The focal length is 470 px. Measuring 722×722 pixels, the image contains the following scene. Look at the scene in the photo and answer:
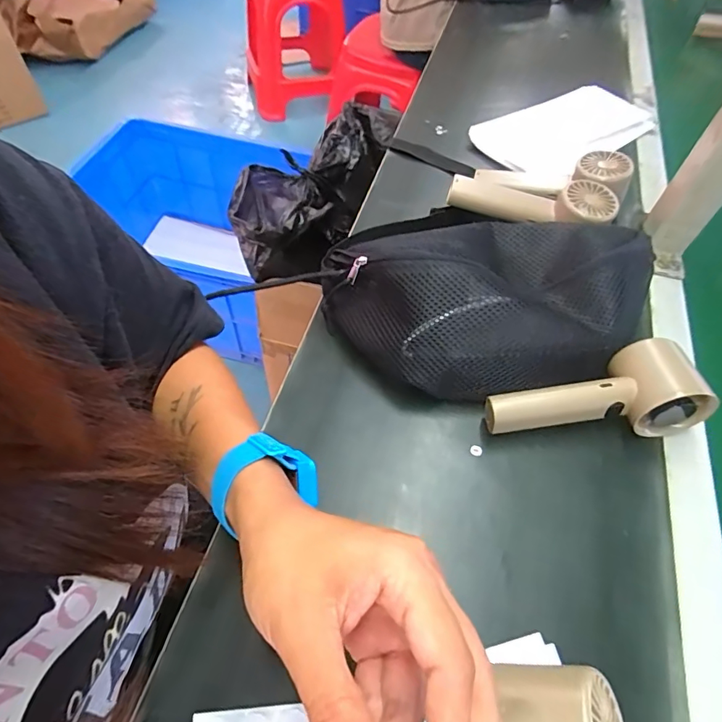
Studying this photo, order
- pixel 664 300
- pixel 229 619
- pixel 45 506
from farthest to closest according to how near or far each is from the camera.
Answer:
pixel 664 300
pixel 229 619
pixel 45 506

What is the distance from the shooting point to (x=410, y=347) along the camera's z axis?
369 mm

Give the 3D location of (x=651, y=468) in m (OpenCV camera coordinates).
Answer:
(0.219, 0.081, 0.357)

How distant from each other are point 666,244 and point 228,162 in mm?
1139

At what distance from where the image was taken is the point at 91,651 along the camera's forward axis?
22.1cm

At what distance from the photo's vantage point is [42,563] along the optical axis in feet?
0.65

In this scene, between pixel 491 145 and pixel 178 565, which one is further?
pixel 491 145

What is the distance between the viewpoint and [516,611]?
305mm

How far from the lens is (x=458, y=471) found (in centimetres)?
36.3

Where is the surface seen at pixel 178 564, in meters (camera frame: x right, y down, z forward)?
(-0.095, 0.106, 0.246)

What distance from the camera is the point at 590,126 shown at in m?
0.61

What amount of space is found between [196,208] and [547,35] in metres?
1.01

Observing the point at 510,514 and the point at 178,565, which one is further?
the point at 510,514

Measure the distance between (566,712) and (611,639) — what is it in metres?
0.09

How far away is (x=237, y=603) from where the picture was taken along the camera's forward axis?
1.052 ft

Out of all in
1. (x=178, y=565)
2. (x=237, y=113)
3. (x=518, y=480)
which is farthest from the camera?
(x=237, y=113)

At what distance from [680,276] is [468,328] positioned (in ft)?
0.88

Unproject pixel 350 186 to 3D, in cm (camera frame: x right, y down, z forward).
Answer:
(-2.0, -31.7, 86.0)

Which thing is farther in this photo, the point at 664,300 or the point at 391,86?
the point at 391,86

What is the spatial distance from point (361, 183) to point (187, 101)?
148.1cm

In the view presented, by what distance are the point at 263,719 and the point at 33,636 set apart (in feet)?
0.47

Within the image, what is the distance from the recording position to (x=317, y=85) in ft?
5.77

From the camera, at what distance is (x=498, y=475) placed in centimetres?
35.9
